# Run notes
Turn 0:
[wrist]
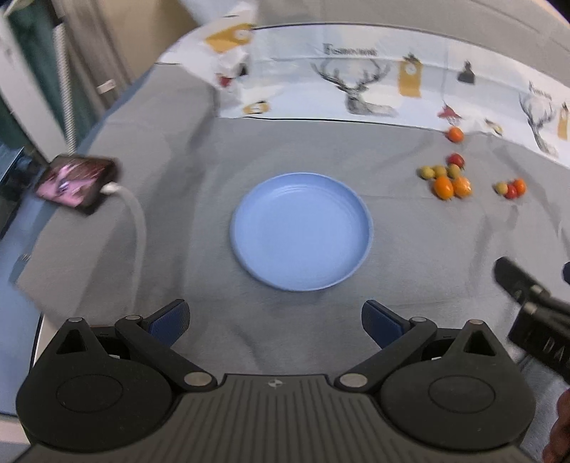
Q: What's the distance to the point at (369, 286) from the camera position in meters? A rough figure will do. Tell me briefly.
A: About 0.33 meters from the camera.
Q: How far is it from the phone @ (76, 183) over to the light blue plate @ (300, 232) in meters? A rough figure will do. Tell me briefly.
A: Close to 0.31 meters.
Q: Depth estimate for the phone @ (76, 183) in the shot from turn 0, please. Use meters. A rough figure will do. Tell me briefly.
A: Approximately 0.25 meters.
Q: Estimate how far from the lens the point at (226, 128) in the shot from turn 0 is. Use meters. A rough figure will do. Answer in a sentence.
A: Its depth is about 0.51 meters.
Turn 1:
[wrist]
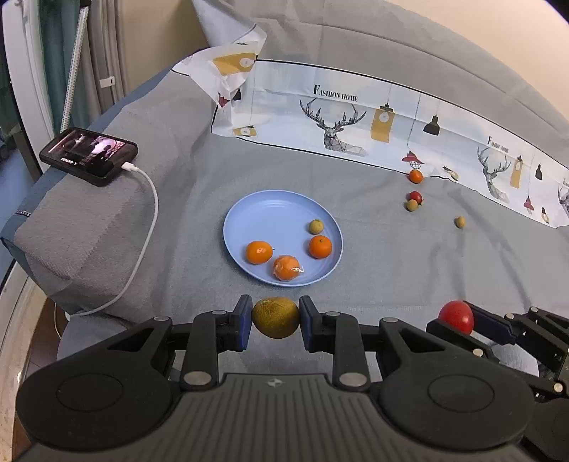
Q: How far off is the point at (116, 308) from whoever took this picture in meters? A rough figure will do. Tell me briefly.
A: Roughly 0.24 meters from the viewpoint.
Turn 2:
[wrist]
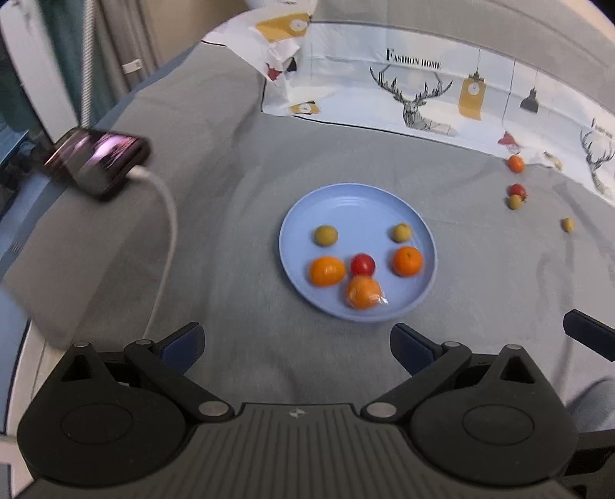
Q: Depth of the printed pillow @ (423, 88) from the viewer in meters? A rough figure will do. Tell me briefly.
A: 0.51 meters, roughly.
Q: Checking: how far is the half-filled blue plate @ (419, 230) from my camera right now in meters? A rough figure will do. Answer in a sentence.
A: The depth is 0.34 meters.
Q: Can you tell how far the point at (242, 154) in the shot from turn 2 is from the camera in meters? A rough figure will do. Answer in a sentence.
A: It's 0.39 meters away.
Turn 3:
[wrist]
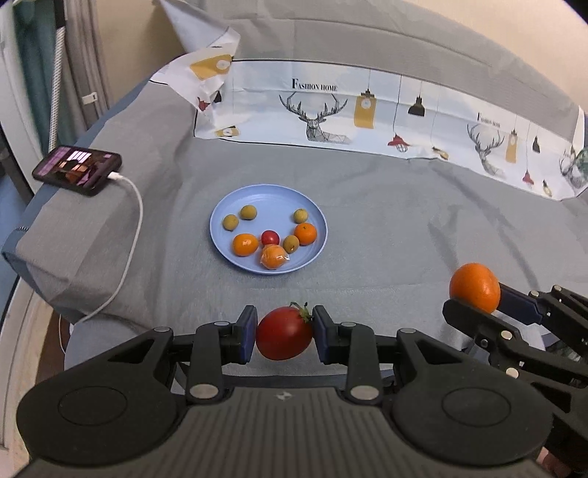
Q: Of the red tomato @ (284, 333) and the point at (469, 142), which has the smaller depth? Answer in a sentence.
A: The red tomato @ (284, 333) is in front.
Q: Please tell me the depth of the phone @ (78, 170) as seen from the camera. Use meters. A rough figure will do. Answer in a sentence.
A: That's 0.28 meters.
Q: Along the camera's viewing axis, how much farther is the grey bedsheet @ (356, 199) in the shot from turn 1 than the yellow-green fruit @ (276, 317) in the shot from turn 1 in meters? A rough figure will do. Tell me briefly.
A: Around 0.40 meters, I think.
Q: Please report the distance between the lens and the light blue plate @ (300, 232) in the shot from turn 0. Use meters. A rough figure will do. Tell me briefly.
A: Roughly 0.38 meters.
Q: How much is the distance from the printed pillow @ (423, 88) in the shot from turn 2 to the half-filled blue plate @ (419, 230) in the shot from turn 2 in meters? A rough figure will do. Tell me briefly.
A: Around 0.39 meters.
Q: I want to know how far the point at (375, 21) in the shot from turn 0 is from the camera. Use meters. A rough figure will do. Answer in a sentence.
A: The depth is 0.42 meters.
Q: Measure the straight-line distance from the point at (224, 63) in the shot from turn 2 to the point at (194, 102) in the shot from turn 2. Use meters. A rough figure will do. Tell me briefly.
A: Just about 0.11 meters.
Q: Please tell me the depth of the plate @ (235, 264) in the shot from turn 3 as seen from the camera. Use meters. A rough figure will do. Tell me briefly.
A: 0.41 meters or so.
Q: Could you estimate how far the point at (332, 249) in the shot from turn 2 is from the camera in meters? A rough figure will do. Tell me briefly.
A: Approximately 0.34 meters.
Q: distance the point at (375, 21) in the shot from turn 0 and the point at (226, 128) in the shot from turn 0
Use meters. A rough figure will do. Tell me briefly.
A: Somewhere around 0.43 meters.
